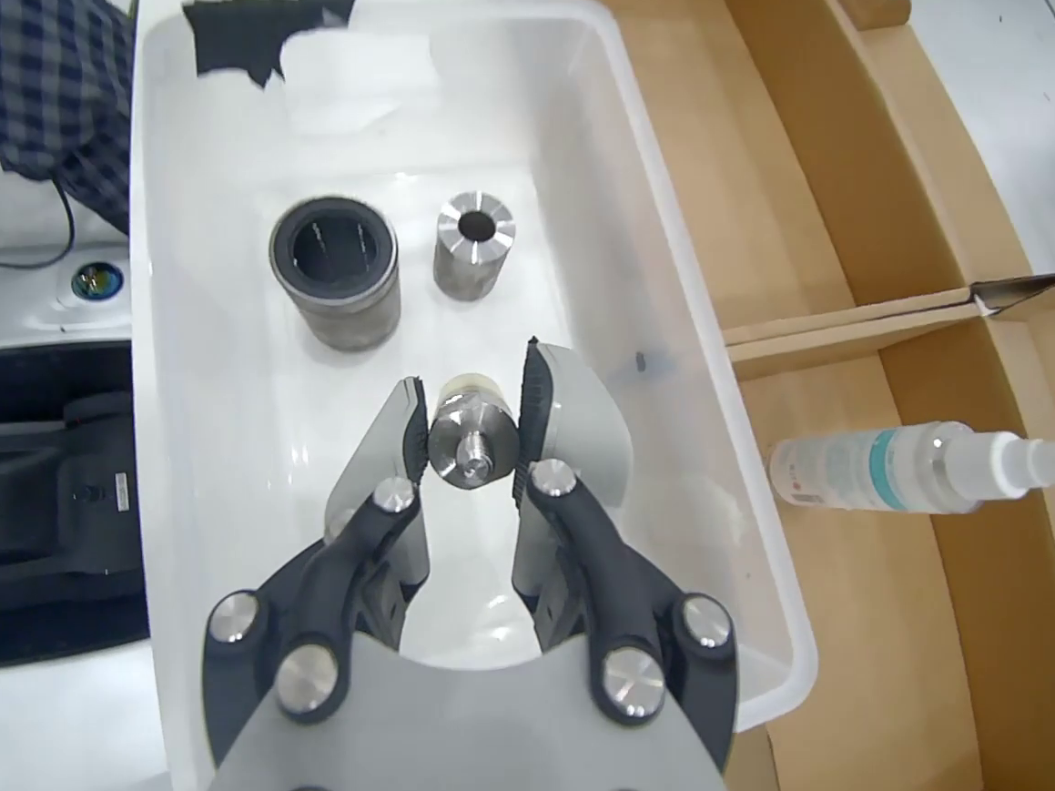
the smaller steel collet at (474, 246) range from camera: 0.207 m
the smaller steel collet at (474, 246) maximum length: 0.057 m
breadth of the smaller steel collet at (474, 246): 0.035 m
